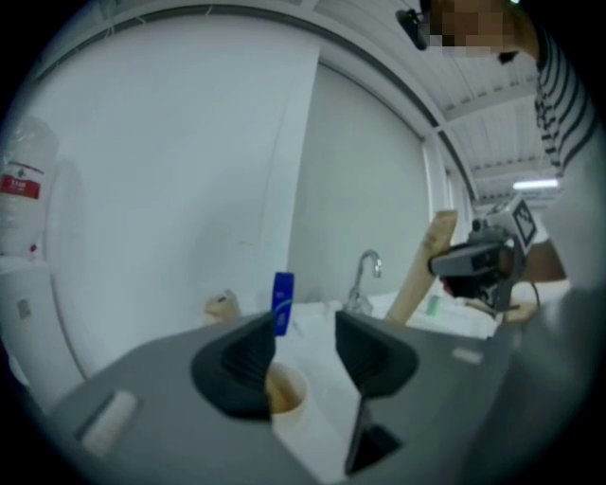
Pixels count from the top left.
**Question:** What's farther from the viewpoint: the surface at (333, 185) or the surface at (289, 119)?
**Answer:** surface at (333, 185)

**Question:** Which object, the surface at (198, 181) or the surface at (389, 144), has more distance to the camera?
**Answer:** surface at (389, 144)

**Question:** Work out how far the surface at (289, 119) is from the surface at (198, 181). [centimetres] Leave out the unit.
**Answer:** 38.9

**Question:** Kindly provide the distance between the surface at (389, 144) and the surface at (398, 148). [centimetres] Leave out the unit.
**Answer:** 14.1

